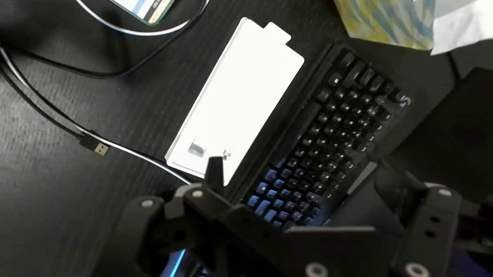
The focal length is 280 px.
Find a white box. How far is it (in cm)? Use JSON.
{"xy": [237, 95], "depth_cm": 37.1}
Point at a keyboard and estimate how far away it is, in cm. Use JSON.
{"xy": [327, 127], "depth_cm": 39.4}
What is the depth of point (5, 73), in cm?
29.1
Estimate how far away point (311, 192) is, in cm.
43.3
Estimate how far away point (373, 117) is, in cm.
40.3
